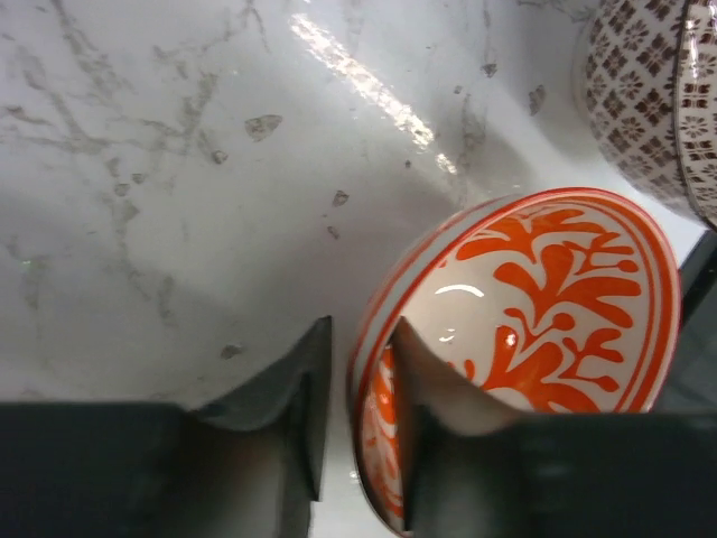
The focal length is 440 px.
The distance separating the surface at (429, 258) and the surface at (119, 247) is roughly 0.089 metres.
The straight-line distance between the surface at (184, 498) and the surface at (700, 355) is 0.320 metres.
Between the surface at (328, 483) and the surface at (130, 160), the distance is 0.145 metres.
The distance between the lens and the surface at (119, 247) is 0.126 metres.
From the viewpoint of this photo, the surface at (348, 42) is 0.133 metres away.
